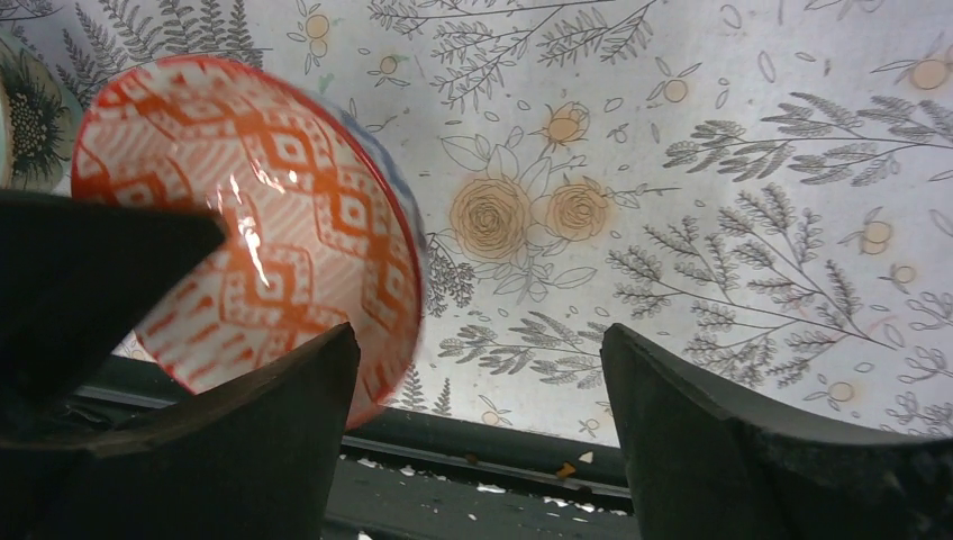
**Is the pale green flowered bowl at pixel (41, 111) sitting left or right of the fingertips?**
Left

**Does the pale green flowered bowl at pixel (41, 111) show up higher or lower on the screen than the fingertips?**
Higher

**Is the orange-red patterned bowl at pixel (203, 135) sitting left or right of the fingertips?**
Left

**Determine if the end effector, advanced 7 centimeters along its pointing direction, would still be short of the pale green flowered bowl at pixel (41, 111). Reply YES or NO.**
YES

